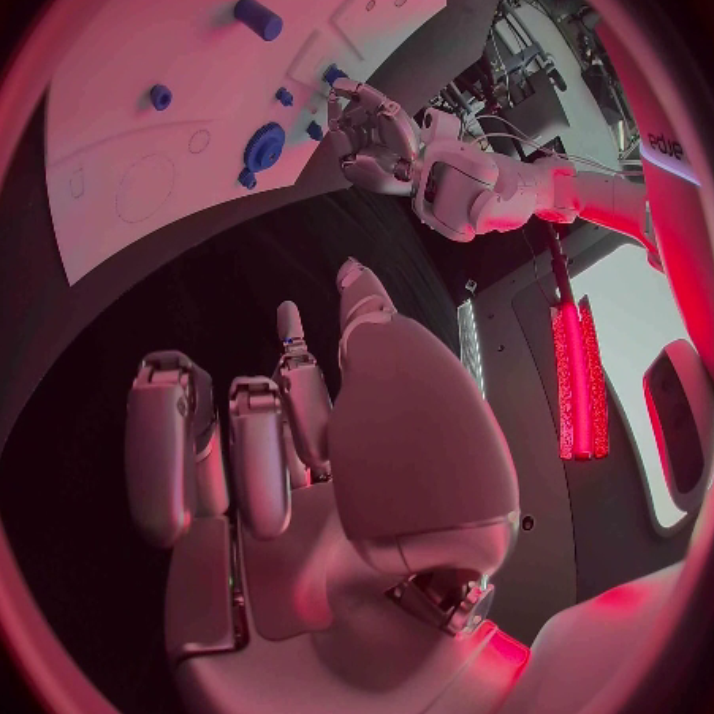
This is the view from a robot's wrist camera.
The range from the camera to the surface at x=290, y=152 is 28cm.
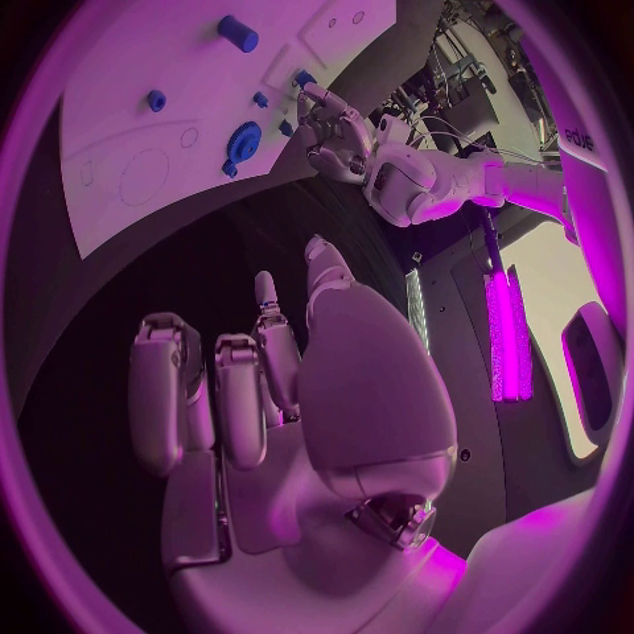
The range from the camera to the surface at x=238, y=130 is 19cm.
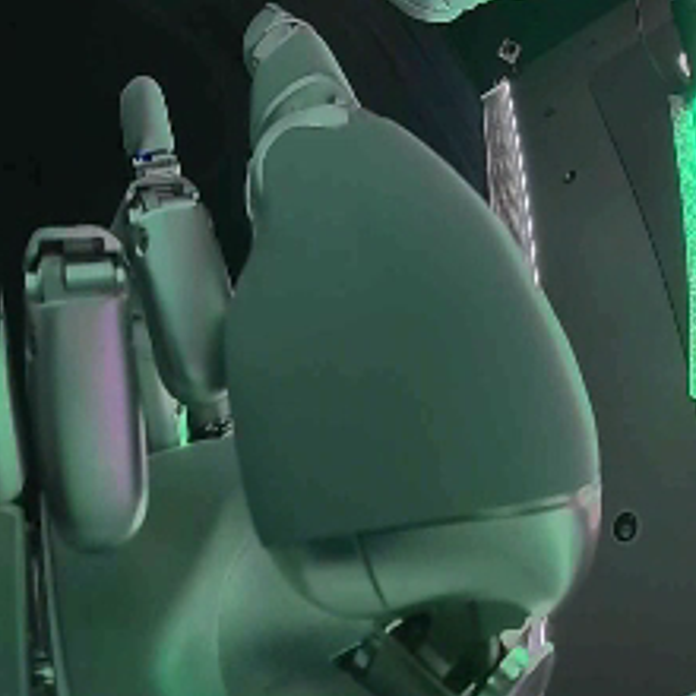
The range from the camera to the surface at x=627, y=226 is 163cm.
